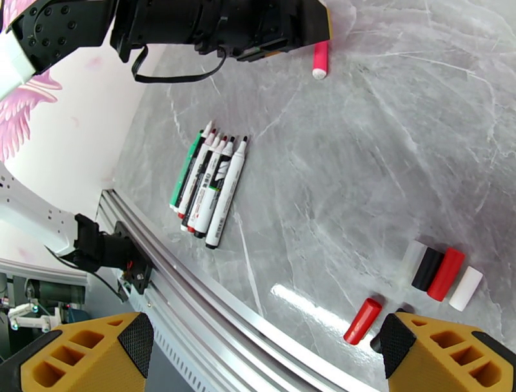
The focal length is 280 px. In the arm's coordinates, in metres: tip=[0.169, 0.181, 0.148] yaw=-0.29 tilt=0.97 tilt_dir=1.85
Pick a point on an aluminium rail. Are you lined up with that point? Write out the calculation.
Aluminium rail: pixel (193, 293)
Where the gripper would land if it went straight down: (376, 296)
Error right in the image ≈ -0.241 m
Error up in the image ≈ -0.002 m
Image right, in the arm's axes = (cos(yaw), sin(yaw)) = (cos(-0.29), sin(-0.29)) = (0.958, -0.286)
Image up, in the arm's axes = (-sin(yaw), cos(yaw)) = (0.286, 0.958)
Move = error right * image right + error up * image up = -0.241 * (0.958, -0.286) + (-0.002) * (0.286, 0.958) = (-0.231, 0.067) m
Goal = tip + move = (0.169, 0.181) + (-0.231, 0.067) = (-0.062, 0.248) m
Distance to move = sqrt((-0.231)^2 + 0.067^2) = 0.241 m
Lined up (within 0.02 m)? 0.241 >= 0.02, so no
